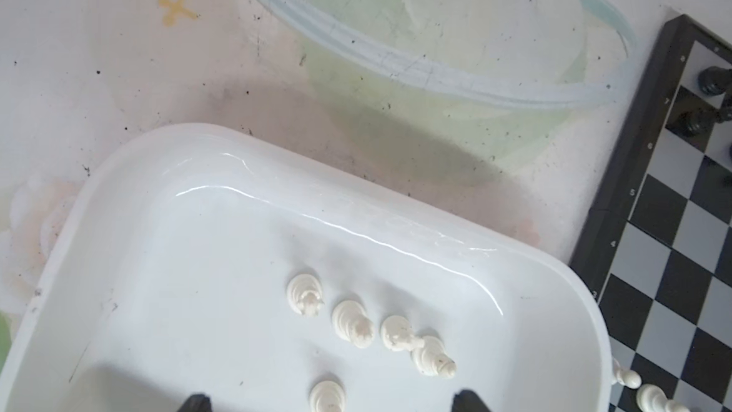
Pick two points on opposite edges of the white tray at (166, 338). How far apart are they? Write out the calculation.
True span ≈ 24.9 cm
Edge pixels: (16, 335), (610, 369)
Span in the image = √((610 - 16)² + (369 - 335)²) = 595 px
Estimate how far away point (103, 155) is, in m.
0.23
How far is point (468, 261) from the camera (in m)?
0.24
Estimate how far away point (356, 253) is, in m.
0.24
